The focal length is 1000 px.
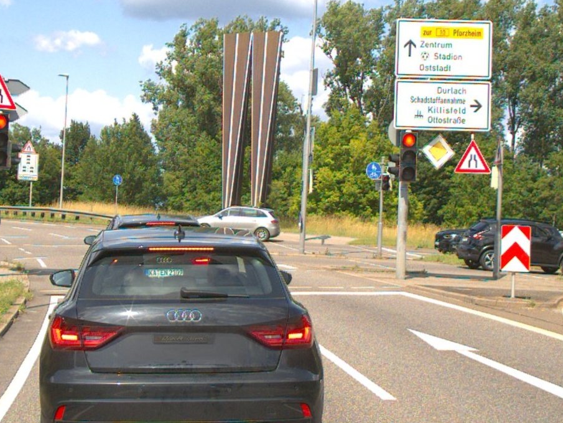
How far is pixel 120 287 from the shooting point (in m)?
5.81

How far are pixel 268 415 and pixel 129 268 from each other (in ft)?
3.89

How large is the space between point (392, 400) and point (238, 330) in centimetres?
297

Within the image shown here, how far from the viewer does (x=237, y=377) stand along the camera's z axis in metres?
5.71

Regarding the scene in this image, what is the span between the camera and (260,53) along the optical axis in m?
64.5

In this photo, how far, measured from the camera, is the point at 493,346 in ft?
39.6

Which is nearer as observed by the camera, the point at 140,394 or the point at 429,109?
the point at 140,394

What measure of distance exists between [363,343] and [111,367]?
21.7ft

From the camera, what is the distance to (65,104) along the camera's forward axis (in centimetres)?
5928

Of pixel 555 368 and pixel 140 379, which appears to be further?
pixel 555 368

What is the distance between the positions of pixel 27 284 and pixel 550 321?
962 cm

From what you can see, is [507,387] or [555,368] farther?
[555,368]

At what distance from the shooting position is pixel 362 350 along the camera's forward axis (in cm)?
1132

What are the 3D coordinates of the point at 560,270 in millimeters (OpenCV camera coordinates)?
(7749, 1571, 28875)

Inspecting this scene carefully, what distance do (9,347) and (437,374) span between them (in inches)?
187

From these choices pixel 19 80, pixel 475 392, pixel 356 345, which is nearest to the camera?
pixel 475 392

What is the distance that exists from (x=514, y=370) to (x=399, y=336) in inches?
99.1

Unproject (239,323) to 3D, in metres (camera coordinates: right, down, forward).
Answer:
(-0.23, 0.60, 5.64)

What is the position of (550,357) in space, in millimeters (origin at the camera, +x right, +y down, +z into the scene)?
(2903, 1505, 11202)

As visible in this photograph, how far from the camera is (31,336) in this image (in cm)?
1227

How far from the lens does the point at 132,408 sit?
559 centimetres

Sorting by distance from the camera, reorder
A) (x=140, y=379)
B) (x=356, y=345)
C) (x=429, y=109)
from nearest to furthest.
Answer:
1. (x=140, y=379)
2. (x=356, y=345)
3. (x=429, y=109)

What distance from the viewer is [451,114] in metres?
23.9
